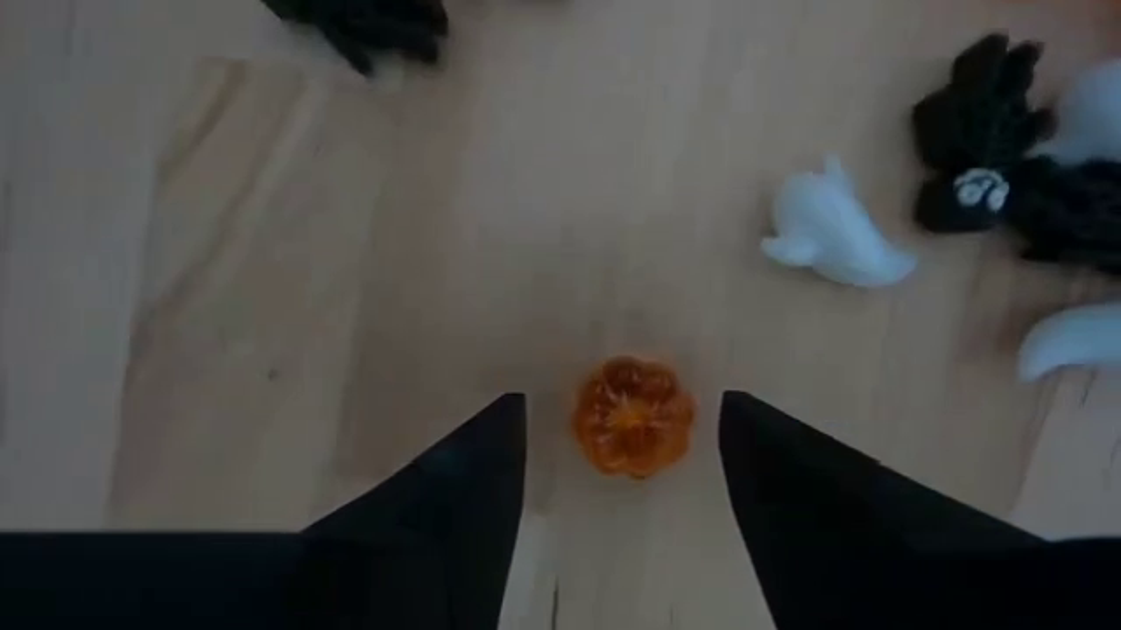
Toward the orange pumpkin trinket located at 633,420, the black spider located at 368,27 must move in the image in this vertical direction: down.
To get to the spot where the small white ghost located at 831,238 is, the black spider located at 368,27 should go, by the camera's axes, 8.4 centimeters to the right, 3.8 centimeters down and 0.1 centimeters forward.
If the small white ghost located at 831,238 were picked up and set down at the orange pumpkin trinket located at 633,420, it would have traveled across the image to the left.
